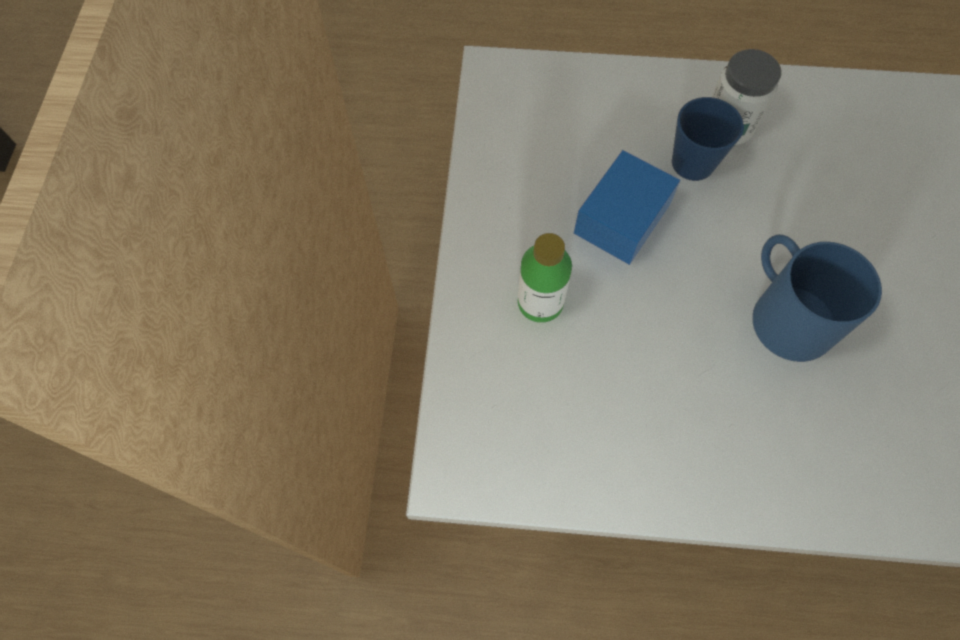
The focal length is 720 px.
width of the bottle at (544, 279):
49 mm.
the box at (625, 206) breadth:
79 mm.
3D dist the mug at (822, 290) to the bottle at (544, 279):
322 mm.
